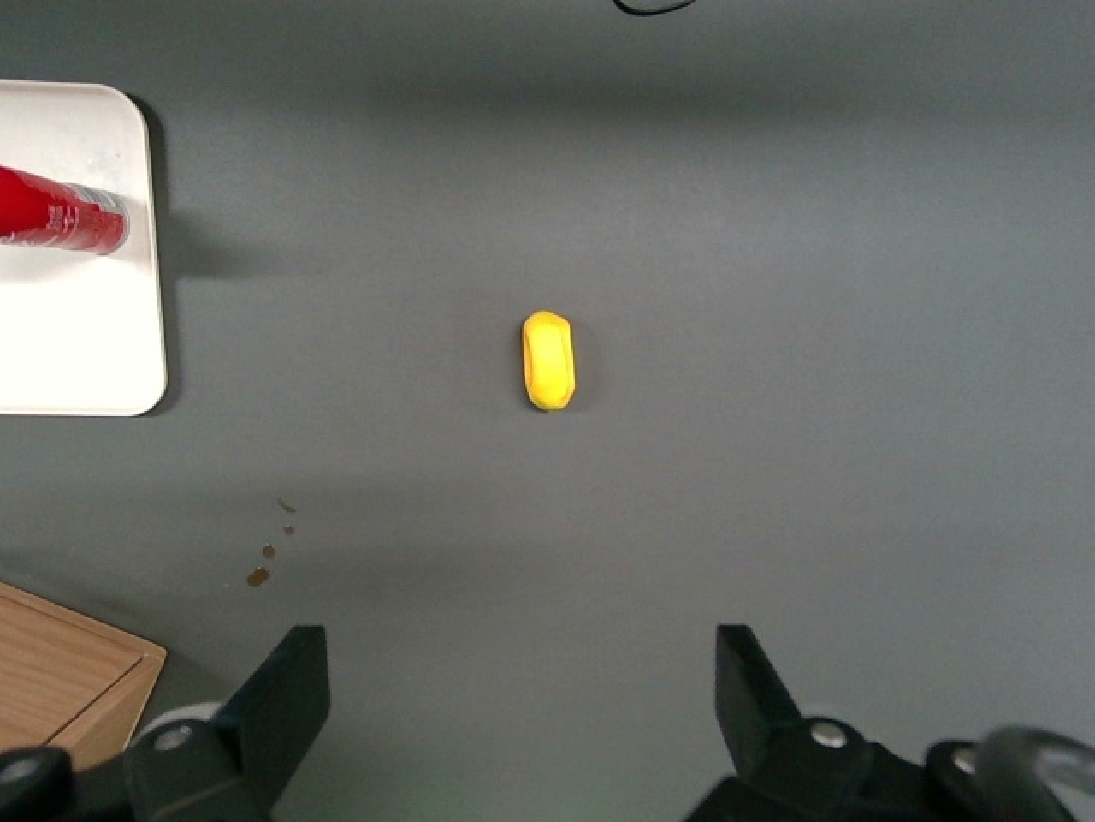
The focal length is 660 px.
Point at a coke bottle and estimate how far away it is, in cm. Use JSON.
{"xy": [60, 218], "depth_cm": 46.3}
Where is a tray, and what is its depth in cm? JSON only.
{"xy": [77, 343], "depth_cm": 55.7}
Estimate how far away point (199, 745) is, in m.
0.095
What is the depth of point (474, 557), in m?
0.606
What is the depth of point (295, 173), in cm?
54.5
